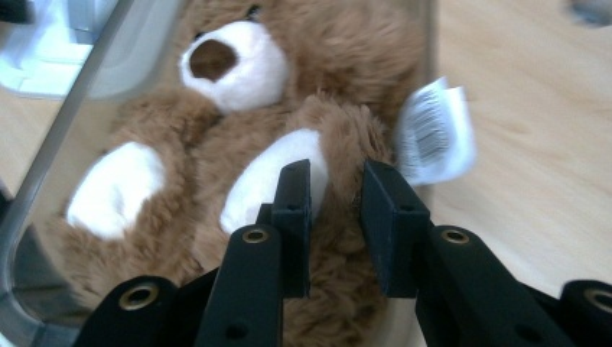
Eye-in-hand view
distance from camera to point (x=543, y=187)? Answer in a sentence.
Along the camera's viewing axis, point (x=543, y=187) is 9.7 inches out.

Give me the depth of point (x=507, y=260). Answer in a sentence.
In camera coordinates, point (x=507, y=260) has a depth of 9.0 inches.

Figure out whether point (x=65, y=35) or point (x=429, y=195) is nearer the camera. Answer in a sentence.
Looking at point (x=429, y=195) and point (x=65, y=35), what sits nearer the lens is point (x=429, y=195).

Estimate how far point (x=611, y=198) lies from point (x=498, y=71) in the physical scene. Answer in a sentence.
The actual distance between point (x=498, y=71) and point (x=611, y=198) is close to 5.3 inches.

How far away does point (x=611, y=198) sit from the point where this was shot? Answer in a sentence.
From where the picture was taken, point (x=611, y=198) is about 9.4 inches away.

